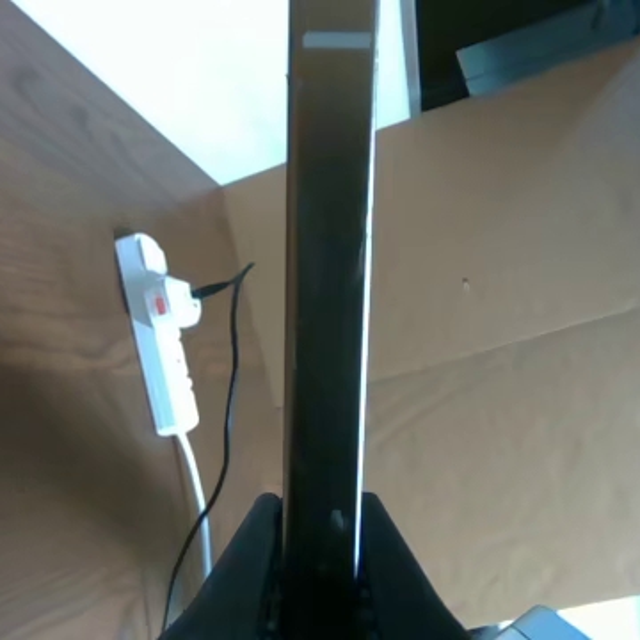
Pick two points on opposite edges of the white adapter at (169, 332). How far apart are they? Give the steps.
Actual size ~ 20.3 cm
Endpoints: (148, 236), (191, 429)
Size in the image = sqrt((191 - 148)**2 + (429 - 236)**2) = 198 px
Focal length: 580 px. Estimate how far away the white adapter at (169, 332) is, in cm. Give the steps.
Depth = focal length * actual size / size in the image = 580 * 20.3 / 198 = 59.5 cm
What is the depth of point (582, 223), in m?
0.887
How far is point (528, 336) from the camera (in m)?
0.897
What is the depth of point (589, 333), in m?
0.876
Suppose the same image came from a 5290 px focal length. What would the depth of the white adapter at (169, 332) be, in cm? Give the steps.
Depth = focal length * actual size / size in the image = 5290 * 20.3 / 198 = 542.4 cm
